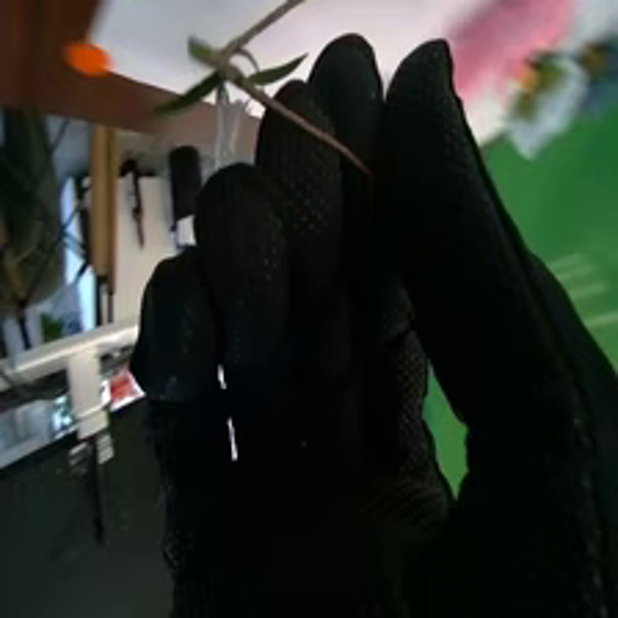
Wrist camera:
Query: Tell me the distance from the viewpoint to pixel [558, 64].
(1) 22.2 centimetres
(2) 11.6 centimetres
Result: (1)
Query: Distance of pixel [542, 73] from the lens?
(1) 44.9 centimetres
(2) 22.9 centimetres
Result: (2)
Query: Please compute the straight-line distance between pixel [558, 64] and pixel [542, 73].
Result: 1.0 centimetres
